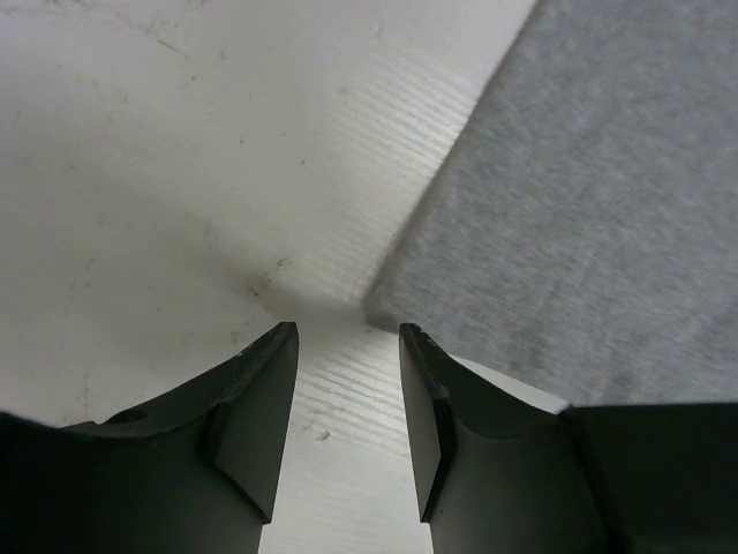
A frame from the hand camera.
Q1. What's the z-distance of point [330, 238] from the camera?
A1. about 0.151 m

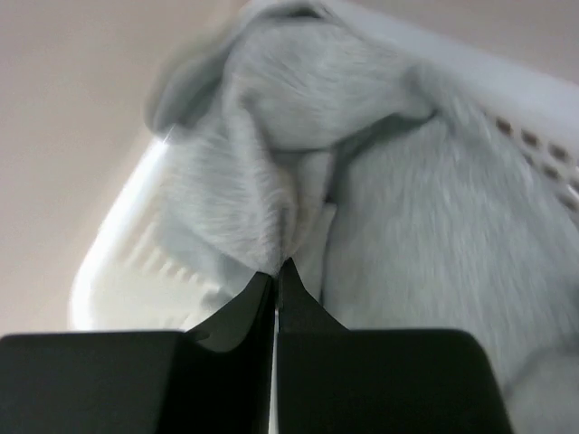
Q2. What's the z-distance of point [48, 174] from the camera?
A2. about 0.200 m

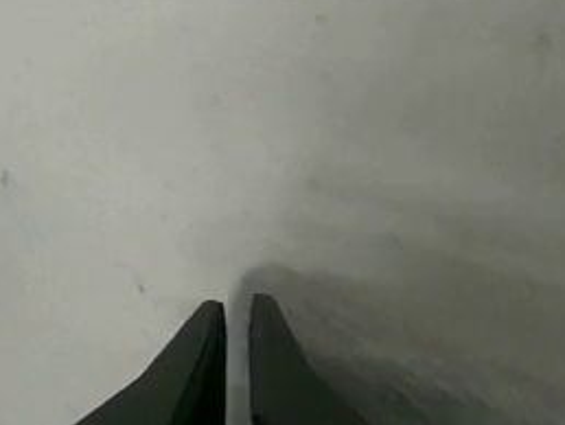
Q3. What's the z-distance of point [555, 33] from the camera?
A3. about 0.127 m

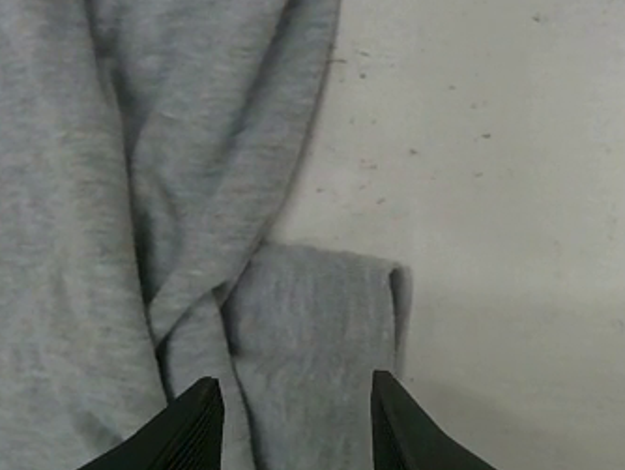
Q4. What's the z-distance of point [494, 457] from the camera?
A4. about 0.172 m

